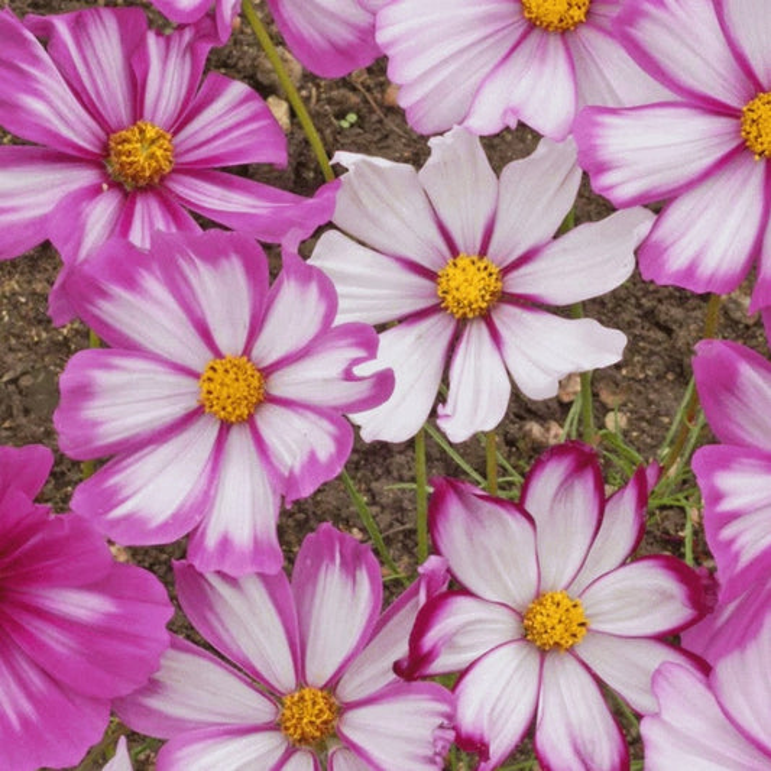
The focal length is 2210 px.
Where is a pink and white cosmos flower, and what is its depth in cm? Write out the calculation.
Position in the image: (210, 392)
Opposite edges: (201, 569), (216, 230)
Span in the image = √((216 − 201)² + (569 − 230)²) = 339 px
True span ≈ 7.1 cm
Distance = focal length × true span ÷ span in the image = 2210 × 7.1 ÷ 339 = 46.3 cm
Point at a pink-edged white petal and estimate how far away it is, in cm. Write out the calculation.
Position in the image: (653, 149)
Opposite edges: (579, 158), (739, 138)
Span in the image = √((739 − 579)² + (158 − 138)²) = 161 px
True span ≈ 3.4 cm
Distance = focal length × true span ÷ span in the image = 2210 × 3.4 ÷ 161 = 46.7 cm
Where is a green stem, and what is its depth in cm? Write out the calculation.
Position in the image: (421, 496)
Opposite edges: (420, 430), (421, 563)
Span in the image = √((421 − 420)² + (563 − 430)²) = 133 px
True span ≈ 3.1 cm
Distance = focal length × true span ÷ span in the image = 2210 × 3.1 ÷ 133 = 51.5 cm
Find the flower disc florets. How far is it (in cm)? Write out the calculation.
Position in the image: (139, 155)
Opposite edges: (110, 174), (169, 136)
Span in the image = √((169 − 110)² + (174 − 136)²) = 70 px
True span ≈ 1.5 cm
Distance = focal length × true span ÷ span in the image = 2210 × 1.5 ÷ 70 = 47.4 cm
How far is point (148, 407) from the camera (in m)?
0.468
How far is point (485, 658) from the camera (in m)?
0.469
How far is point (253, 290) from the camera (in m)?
0.465
